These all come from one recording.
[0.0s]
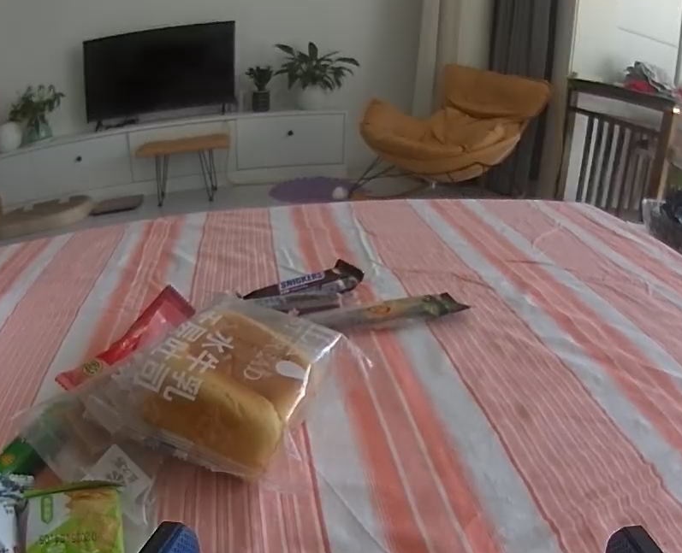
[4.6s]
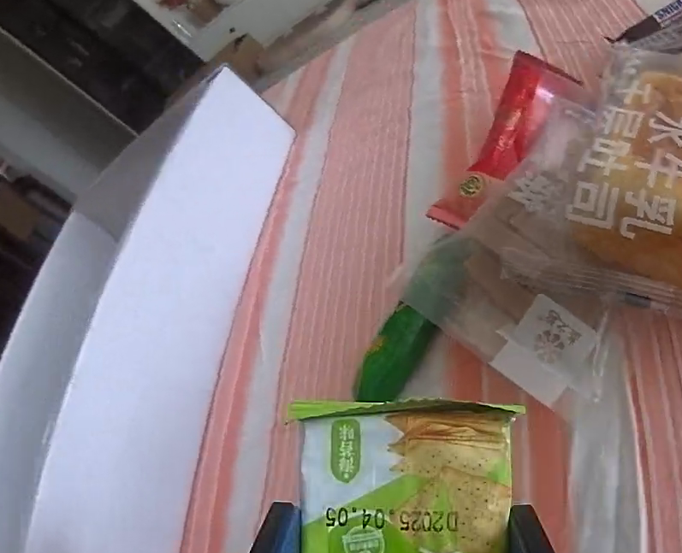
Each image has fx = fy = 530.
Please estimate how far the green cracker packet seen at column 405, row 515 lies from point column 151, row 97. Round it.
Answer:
369 cm
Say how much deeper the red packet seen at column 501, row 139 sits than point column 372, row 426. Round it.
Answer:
15 cm
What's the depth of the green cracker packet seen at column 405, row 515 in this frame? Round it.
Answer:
10 cm
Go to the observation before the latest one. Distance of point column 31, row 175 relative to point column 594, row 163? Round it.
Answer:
292 cm
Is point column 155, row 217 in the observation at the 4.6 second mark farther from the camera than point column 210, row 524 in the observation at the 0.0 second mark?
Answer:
yep
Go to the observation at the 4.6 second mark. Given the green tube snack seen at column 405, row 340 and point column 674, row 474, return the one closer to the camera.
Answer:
point column 674, row 474
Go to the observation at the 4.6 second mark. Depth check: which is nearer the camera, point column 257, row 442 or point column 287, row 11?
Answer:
point column 257, row 442
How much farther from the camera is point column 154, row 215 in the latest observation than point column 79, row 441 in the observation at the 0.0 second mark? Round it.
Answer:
10 cm
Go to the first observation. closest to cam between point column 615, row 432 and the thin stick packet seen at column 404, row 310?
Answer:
point column 615, row 432
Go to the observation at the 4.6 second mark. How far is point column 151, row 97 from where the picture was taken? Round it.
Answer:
330 cm
